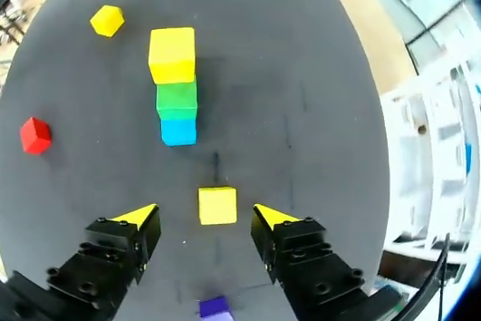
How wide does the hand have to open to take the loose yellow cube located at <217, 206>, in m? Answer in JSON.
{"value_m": 0.032}

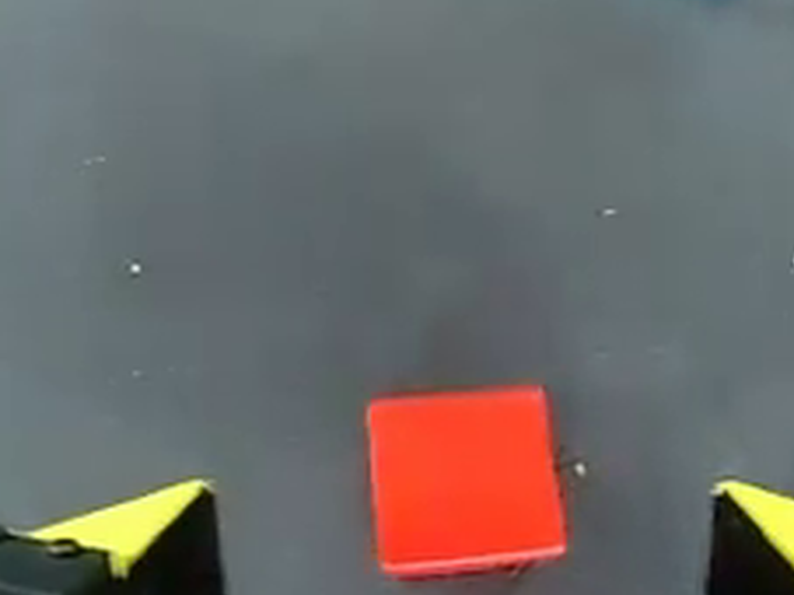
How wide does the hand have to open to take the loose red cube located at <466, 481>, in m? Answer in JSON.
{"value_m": 0.031}

